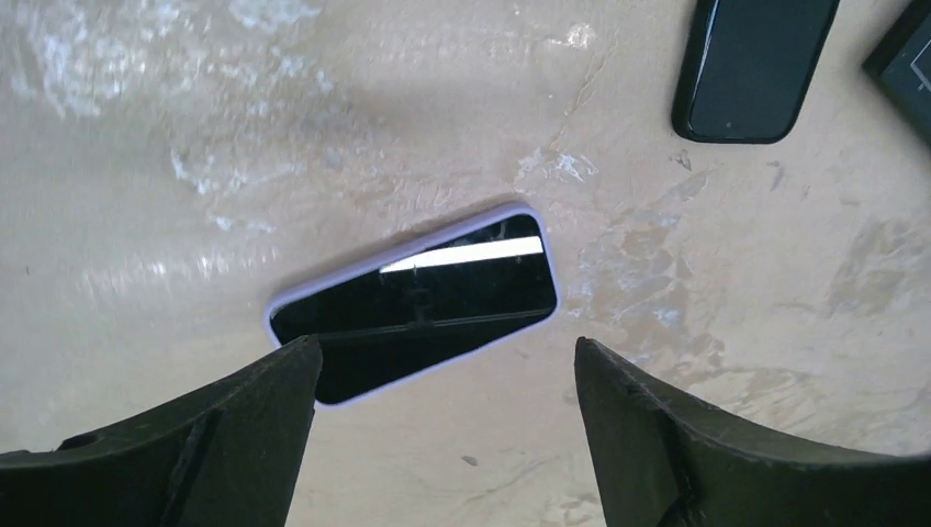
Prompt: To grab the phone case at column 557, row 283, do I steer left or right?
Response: Right

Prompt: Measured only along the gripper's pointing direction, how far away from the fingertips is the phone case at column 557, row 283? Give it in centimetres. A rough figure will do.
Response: 10 centimetres

